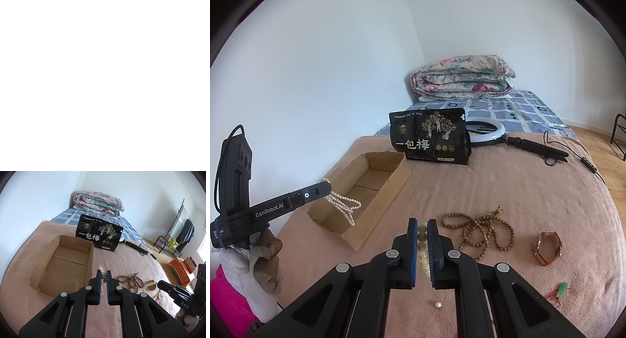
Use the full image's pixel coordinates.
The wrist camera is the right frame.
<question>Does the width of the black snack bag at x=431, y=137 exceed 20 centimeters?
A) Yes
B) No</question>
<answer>B</answer>
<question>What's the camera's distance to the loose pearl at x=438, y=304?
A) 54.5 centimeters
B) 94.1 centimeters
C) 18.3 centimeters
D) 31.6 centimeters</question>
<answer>C</answer>
